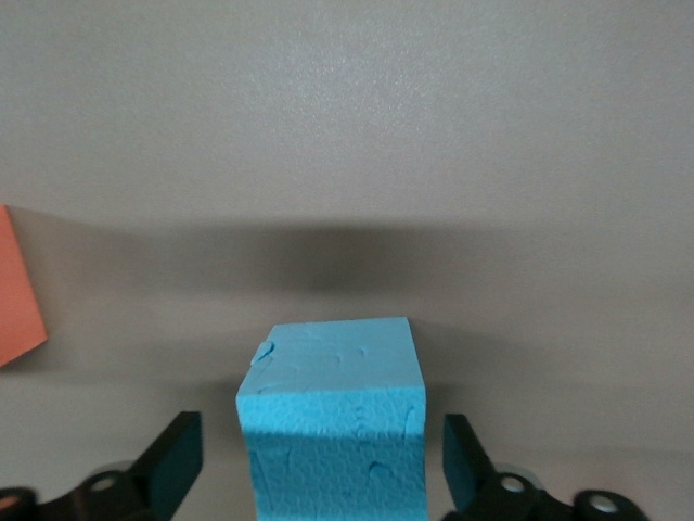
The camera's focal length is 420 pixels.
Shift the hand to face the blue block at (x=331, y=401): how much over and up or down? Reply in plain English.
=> Shift it 0 in to the right and 1 in up.
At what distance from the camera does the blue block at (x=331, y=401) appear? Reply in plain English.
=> Roughly 5 in from the viewpoint.
